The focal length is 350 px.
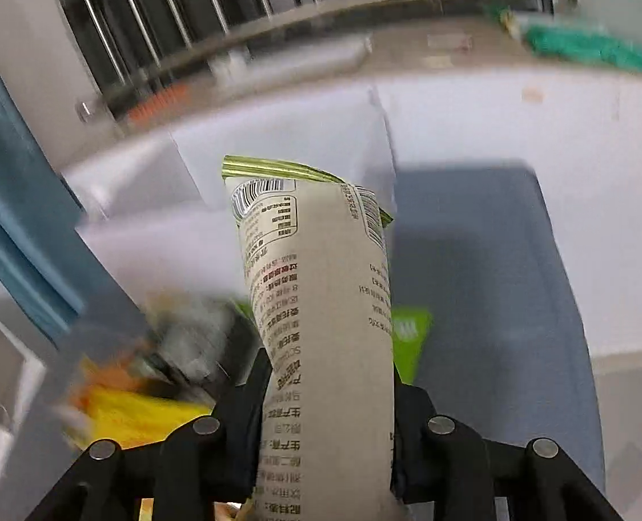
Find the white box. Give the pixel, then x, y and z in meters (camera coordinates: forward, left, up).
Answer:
(298, 134), at (0.396, 0.027, 0.149)

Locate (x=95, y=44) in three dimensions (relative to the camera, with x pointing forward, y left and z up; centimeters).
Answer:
(71.4, 65.1, 63.0)

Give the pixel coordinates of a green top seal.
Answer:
(281,169)

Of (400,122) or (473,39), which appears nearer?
(400,122)

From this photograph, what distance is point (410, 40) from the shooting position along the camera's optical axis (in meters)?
0.525

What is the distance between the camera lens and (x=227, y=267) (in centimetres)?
27.9

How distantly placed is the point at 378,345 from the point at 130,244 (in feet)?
0.883

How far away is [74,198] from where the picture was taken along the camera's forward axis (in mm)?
644

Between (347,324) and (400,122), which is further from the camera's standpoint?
(400,122)

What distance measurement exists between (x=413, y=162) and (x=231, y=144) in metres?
0.237

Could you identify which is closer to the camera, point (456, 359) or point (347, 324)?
point (347, 324)

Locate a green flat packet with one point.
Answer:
(410, 338)

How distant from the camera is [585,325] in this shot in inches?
23.23

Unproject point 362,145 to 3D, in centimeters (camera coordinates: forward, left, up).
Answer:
(38.8, -4.8, 13.3)

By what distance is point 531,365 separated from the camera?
20.8 cm

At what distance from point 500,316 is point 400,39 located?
1.787 ft

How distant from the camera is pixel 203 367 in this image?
225 mm

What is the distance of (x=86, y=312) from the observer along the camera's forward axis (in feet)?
1.316

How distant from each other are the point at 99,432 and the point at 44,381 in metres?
0.262

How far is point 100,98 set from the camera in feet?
2.413
